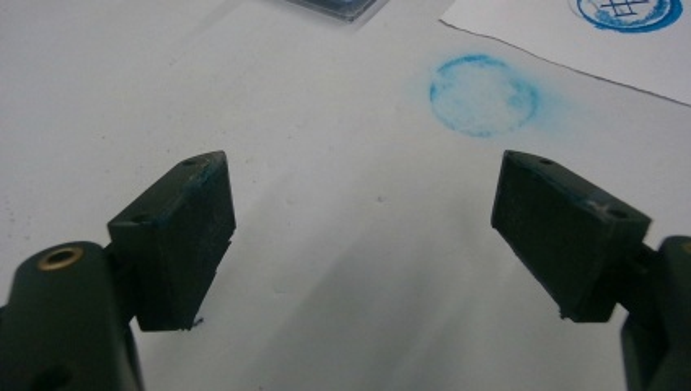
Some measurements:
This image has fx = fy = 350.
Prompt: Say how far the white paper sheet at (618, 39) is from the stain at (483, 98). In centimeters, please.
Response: Around 7.0 cm.

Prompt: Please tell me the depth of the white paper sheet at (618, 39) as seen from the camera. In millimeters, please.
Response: 160 mm.

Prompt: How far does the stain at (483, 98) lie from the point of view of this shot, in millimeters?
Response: Looks like 155 mm.

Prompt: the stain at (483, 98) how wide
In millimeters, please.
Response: I'd say 46 mm.

